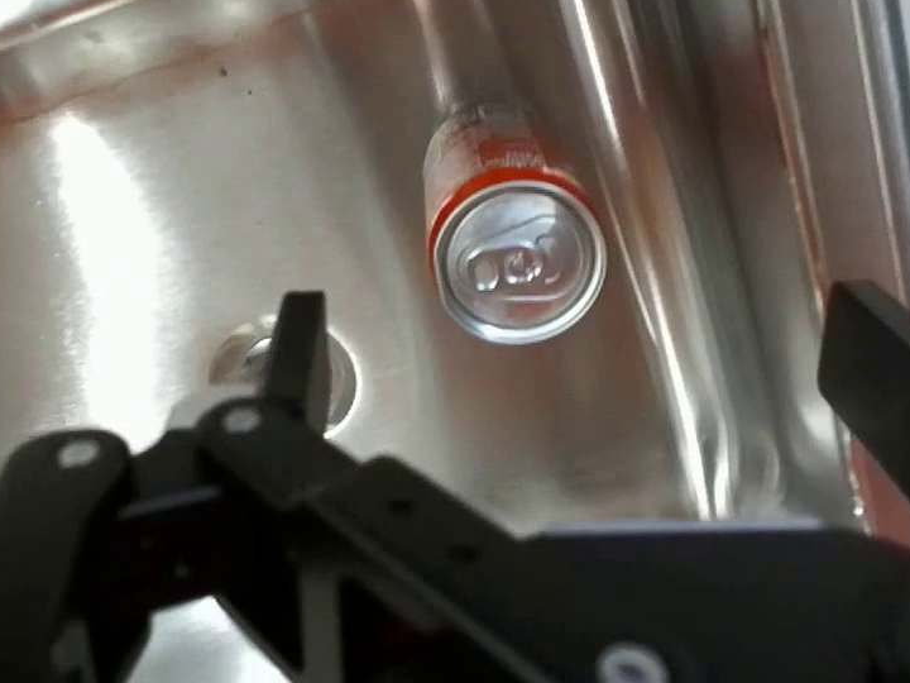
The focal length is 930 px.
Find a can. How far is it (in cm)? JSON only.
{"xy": [513, 232], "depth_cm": 27.8}
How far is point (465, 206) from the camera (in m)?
0.28
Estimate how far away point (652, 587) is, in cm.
8.9
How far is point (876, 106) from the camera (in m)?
0.26
